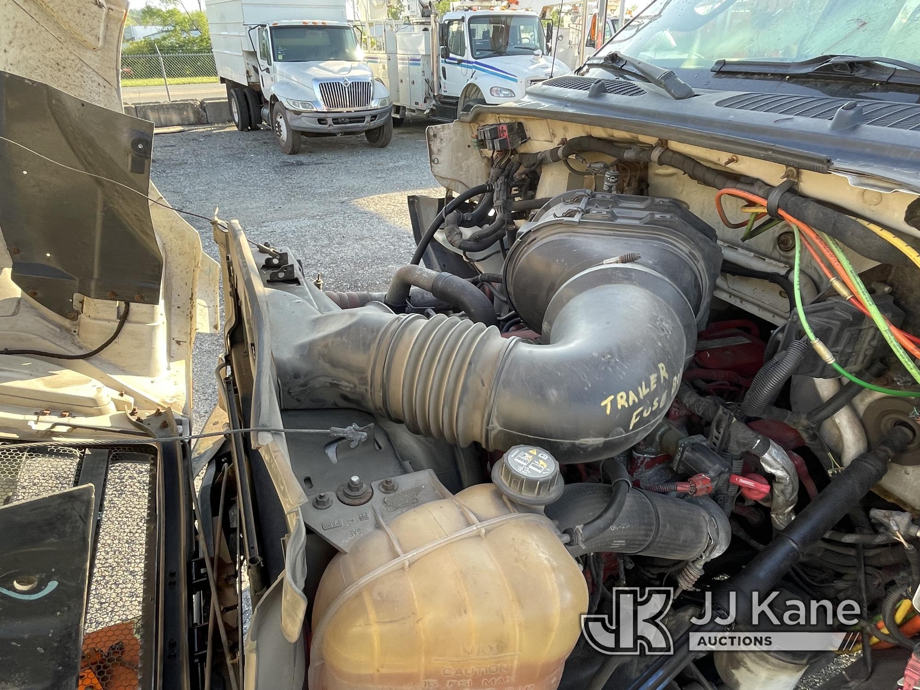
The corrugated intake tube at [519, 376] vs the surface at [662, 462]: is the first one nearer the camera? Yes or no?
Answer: Yes.
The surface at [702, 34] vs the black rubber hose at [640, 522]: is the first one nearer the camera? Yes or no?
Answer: No.
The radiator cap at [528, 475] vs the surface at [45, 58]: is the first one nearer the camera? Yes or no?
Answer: Yes.
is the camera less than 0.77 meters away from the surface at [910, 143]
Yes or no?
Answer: No.
